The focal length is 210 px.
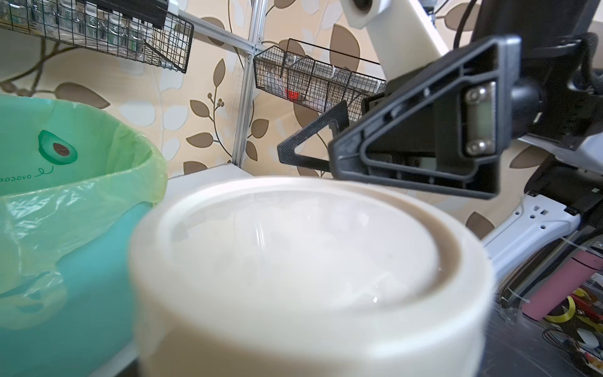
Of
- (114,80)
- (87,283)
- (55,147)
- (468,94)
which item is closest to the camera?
(468,94)

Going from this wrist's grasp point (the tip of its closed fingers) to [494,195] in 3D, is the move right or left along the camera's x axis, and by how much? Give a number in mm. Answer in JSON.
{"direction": "right", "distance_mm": 96}

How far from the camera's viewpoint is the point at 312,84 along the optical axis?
611mm

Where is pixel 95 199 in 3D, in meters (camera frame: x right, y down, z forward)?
(-0.159, 0.008, 0.161)

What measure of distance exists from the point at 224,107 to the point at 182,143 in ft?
0.643

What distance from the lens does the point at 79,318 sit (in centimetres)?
20.5

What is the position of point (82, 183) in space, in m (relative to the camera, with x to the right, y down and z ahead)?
(-0.160, -0.003, 0.153)

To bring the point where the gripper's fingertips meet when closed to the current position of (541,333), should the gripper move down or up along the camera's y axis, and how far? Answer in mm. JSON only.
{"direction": "down", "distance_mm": 299}

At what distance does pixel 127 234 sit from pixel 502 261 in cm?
51.9

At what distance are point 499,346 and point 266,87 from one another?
83.0 cm

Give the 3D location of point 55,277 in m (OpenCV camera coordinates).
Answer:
(-0.155, 0.053, 0.132)

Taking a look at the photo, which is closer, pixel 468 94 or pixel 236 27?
pixel 468 94

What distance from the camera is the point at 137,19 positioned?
33.6 cm

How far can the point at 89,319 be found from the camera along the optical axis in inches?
8.48

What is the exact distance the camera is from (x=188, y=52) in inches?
16.58

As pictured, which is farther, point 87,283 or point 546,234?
point 546,234

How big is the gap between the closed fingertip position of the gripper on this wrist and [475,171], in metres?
0.104

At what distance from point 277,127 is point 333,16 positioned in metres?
0.371

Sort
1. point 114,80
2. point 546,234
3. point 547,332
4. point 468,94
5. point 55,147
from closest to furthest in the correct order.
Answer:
point 468,94
point 55,147
point 546,234
point 114,80
point 547,332

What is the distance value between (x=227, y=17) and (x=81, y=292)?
71.9 centimetres

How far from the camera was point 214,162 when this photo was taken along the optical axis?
824 millimetres

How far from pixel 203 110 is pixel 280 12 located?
393 millimetres

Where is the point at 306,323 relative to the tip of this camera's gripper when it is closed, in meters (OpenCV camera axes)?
(0.002, -0.016, -0.037)

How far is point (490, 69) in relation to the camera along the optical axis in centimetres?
9.4

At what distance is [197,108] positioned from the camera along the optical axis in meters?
0.668

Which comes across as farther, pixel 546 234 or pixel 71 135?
pixel 546 234

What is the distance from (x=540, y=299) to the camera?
0.550 meters
